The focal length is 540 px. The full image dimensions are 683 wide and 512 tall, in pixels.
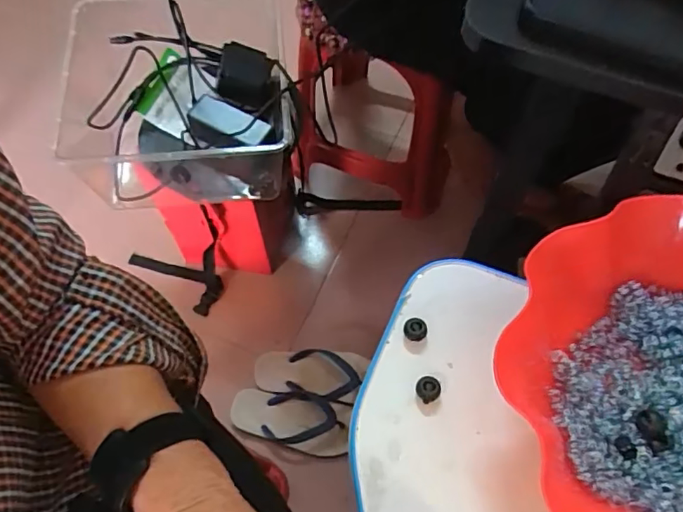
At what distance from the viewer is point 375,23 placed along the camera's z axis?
78.6 centimetres

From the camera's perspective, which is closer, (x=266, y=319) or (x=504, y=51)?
(x=504, y=51)

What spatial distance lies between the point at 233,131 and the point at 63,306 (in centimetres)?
49.2

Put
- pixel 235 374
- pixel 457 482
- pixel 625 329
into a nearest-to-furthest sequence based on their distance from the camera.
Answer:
pixel 457 482, pixel 625 329, pixel 235 374

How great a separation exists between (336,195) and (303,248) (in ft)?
0.473

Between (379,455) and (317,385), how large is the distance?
2.137 ft

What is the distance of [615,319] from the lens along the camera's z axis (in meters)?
0.362

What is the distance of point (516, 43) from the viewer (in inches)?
14.13

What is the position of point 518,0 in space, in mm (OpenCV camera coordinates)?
(116, -168, 369)

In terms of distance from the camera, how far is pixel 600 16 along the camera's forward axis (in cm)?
36.1

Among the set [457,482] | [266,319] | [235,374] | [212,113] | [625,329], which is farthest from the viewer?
[266,319]

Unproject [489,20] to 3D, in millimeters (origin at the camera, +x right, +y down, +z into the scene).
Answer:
(97, -155, 370)

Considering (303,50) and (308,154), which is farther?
(308,154)

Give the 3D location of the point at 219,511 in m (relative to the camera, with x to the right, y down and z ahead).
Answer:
(-0.059, 0.124, 0.254)

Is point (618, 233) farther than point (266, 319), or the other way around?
point (266, 319)

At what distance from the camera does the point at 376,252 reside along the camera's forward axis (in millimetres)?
1132

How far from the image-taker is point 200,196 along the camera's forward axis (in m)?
0.802

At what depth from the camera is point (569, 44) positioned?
0.360 m

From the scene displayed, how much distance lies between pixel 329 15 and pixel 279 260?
52.7 cm

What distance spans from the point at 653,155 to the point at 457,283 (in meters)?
0.232

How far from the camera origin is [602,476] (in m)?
0.307

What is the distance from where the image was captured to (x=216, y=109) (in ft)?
2.659

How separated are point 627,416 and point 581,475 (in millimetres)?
52
